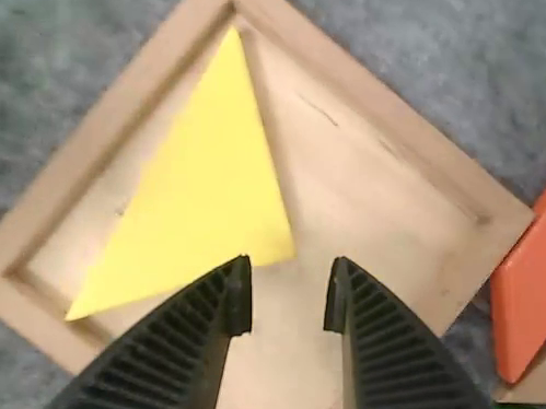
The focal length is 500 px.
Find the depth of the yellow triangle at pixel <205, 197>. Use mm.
Around 149 millimetres
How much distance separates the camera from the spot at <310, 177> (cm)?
Around 15.5 centimetres
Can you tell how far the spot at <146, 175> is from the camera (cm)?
Around 14.9 centimetres
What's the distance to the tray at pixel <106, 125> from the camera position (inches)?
Around 5.7 inches
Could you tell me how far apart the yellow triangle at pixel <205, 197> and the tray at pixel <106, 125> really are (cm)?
Around 3.6 centimetres
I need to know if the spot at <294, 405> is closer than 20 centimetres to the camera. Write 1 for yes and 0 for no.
1
